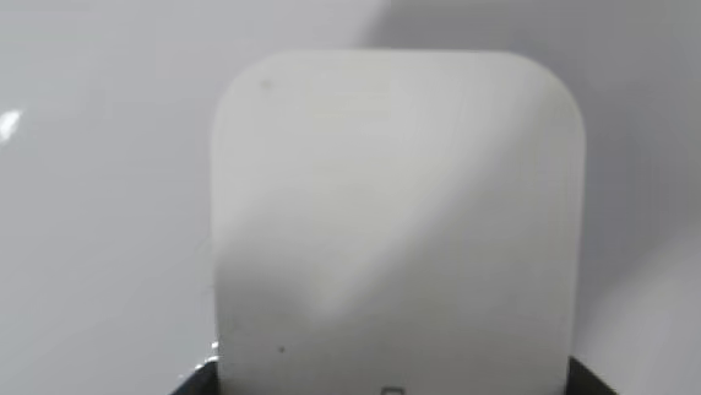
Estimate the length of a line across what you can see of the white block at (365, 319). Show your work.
Real size ≈ 6.1 cm
Edge pixels: (217, 319), (571, 319)
Size in pixels = 571 - 217 = 354 px
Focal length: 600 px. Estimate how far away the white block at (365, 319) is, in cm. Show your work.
Distance = focal length · real size / size in pixels = 600 · 6.1 / 354 = 10.3 cm
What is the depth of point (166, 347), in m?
0.192
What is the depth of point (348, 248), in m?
0.102
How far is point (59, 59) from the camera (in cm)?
17.7
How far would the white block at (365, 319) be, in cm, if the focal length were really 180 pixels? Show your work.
Distance = focal length · real size / size in pixels = 180 · 6.1 / 354 = 3.1 cm
